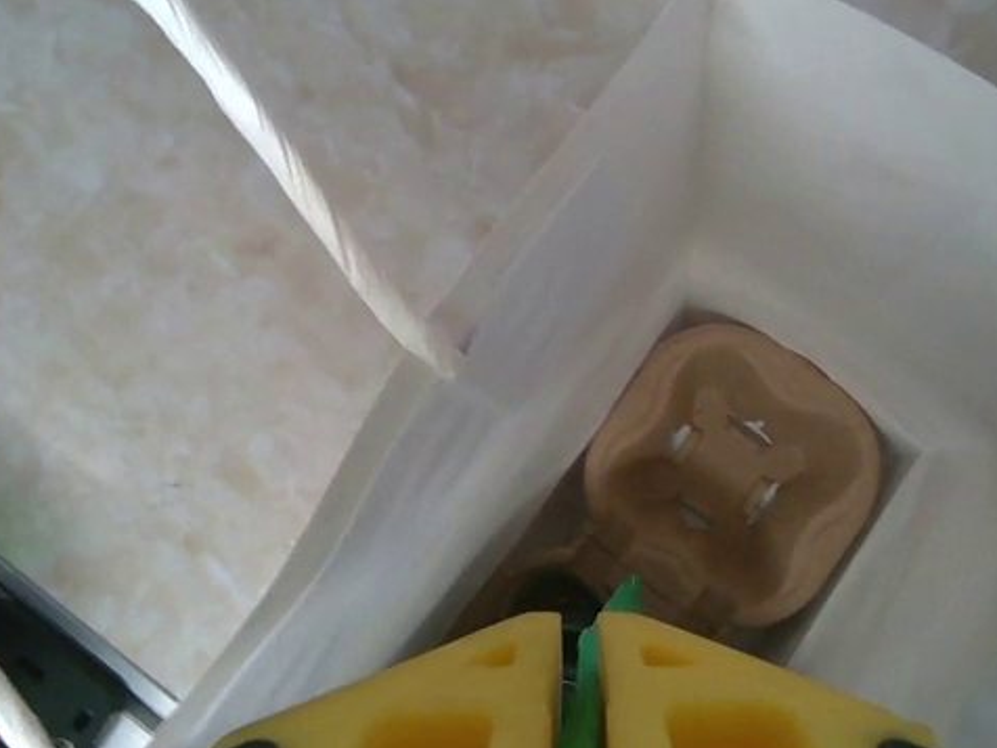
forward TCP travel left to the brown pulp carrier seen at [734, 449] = 21.8 cm
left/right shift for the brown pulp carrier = right 6.5 cm
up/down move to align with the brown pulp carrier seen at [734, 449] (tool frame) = down 11.6 cm
